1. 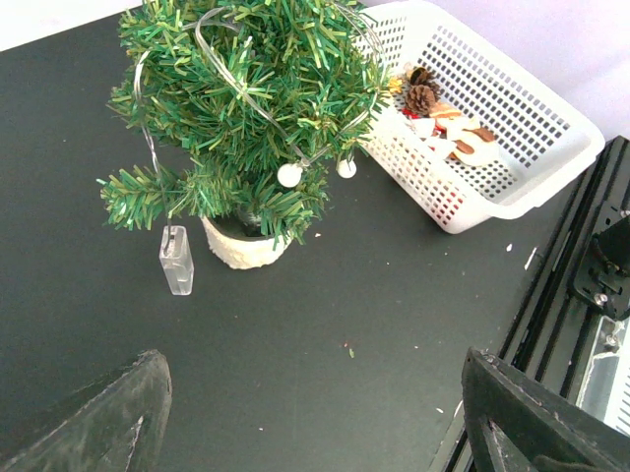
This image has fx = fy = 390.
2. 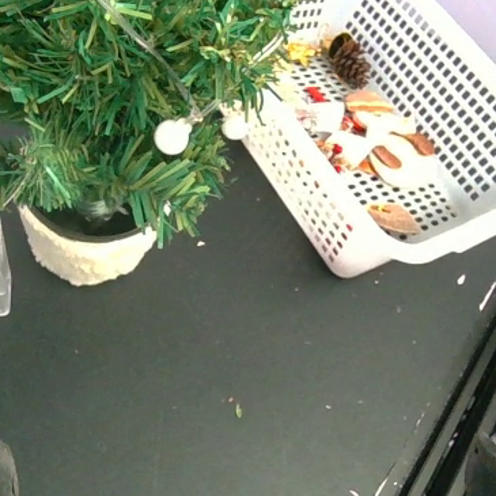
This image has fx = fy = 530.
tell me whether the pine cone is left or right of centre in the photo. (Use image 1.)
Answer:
right
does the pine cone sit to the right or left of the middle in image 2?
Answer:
right
